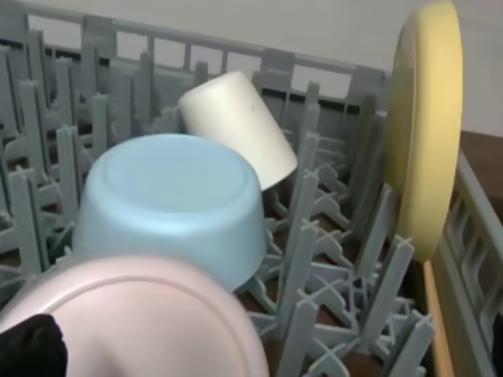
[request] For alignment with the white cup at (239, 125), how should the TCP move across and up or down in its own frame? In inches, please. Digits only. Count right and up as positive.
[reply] [-1.0, -1.6]
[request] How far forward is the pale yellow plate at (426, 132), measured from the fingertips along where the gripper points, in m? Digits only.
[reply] 0.165
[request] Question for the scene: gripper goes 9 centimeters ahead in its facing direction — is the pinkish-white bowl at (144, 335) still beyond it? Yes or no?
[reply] no
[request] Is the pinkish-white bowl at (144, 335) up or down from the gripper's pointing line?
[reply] down
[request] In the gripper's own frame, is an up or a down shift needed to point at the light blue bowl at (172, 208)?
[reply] down
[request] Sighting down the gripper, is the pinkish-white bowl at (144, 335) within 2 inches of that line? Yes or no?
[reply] no
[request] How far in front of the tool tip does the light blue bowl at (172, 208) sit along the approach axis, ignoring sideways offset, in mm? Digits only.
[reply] 133
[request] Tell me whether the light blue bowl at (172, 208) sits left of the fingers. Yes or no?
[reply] yes
